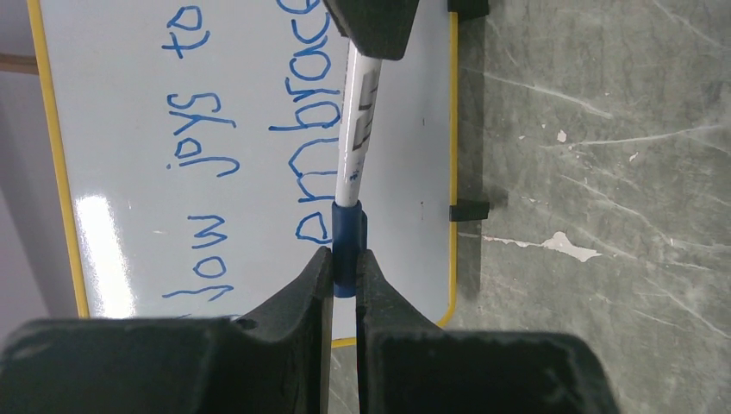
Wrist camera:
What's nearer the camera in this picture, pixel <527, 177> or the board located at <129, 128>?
board located at <129, 128>

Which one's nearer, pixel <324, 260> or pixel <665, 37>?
pixel <324, 260>

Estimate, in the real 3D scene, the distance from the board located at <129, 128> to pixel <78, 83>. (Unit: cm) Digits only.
3.9

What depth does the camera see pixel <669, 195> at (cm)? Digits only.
23.5

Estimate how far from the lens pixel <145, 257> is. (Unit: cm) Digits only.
25.5

